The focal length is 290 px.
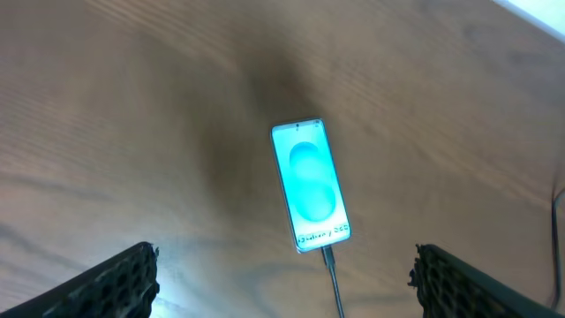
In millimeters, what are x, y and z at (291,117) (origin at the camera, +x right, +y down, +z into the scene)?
(8, -52, 354)

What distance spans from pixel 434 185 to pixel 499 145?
148 mm

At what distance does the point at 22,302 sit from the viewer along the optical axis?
0.821 feet

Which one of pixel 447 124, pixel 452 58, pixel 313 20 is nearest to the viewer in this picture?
pixel 313 20

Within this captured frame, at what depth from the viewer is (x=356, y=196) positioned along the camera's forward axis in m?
0.36

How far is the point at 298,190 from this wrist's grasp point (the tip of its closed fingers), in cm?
23.4

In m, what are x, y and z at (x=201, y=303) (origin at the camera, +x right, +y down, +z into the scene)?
(-0.084, 0.145, 0.288)

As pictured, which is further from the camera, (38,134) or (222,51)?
(222,51)

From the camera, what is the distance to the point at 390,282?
0.35 m

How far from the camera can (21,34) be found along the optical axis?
0.948 feet

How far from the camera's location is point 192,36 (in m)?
0.34

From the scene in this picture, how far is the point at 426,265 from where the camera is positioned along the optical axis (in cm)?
8.9

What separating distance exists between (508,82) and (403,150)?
0.26 meters

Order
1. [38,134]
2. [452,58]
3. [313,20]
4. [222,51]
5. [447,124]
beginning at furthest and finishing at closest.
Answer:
[452,58], [447,124], [313,20], [222,51], [38,134]

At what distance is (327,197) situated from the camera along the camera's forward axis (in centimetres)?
33.5

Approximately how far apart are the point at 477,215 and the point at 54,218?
51.0 centimetres

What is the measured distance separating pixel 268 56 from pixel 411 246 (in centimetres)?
30.3

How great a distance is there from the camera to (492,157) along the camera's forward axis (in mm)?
434

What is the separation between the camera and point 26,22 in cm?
29.3

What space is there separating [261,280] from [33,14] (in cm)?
36.7

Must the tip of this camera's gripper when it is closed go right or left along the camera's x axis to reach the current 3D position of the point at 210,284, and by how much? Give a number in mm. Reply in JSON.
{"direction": "left", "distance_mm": 76}

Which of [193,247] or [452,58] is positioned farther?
[452,58]

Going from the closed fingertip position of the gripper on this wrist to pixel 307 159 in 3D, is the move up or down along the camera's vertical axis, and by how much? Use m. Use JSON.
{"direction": "up", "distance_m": 0.034}

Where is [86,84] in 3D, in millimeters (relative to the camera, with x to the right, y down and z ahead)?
(-208, -79, 297)

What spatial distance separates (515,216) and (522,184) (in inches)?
2.19

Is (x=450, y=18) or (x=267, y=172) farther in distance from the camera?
(x=450, y=18)

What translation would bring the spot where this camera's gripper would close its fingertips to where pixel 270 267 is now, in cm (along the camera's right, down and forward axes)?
(-1.5, 8.4, 21.7)
